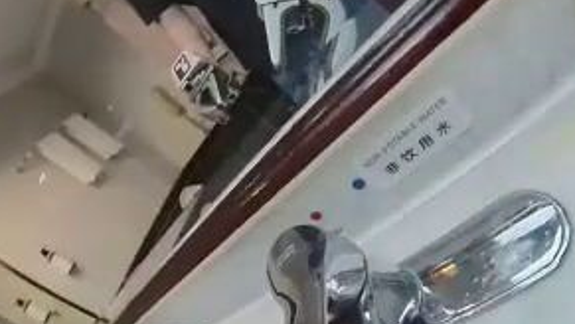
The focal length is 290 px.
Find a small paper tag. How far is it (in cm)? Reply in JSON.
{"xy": [441, 121], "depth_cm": 20.7}
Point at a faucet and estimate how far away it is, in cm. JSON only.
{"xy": [348, 297], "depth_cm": 15.7}
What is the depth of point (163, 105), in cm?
167.0
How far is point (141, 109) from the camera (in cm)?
167.7
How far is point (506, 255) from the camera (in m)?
0.16
